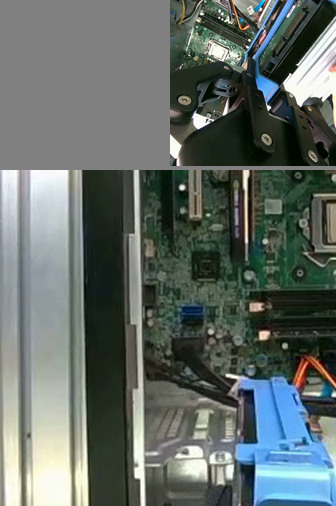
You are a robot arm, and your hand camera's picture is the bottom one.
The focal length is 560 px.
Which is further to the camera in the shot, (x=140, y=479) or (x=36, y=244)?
(x=36, y=244)

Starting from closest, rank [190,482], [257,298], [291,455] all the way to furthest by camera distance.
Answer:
[291,455] → [257,298] → [190,482]

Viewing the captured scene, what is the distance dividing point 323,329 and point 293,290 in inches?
1.43

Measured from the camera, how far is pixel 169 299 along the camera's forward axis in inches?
16.85

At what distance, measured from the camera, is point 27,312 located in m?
0.461

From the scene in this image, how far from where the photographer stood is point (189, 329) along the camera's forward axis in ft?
1.403

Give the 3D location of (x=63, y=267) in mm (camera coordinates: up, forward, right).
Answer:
(56, 454, -81)

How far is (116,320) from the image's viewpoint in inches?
10.90

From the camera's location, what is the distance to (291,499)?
0.124 metres

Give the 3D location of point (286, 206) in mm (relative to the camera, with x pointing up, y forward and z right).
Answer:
(100, 414, 90)

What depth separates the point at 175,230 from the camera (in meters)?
0.423

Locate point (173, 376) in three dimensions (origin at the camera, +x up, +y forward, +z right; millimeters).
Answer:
(-25, 386, 5)

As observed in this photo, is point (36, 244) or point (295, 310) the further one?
point (36, 244)

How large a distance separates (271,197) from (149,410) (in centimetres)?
18.4

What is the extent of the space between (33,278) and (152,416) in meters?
0.147

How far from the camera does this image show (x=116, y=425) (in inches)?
11.04

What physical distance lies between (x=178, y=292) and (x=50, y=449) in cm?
16.2

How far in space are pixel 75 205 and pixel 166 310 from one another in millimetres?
112

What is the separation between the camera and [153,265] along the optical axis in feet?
1.401

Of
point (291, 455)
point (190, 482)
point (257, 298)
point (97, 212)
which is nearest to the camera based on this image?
point (291, 455)

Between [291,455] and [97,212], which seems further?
[97,212]

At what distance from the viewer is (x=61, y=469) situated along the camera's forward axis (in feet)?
1.533

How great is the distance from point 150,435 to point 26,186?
0.753 feet
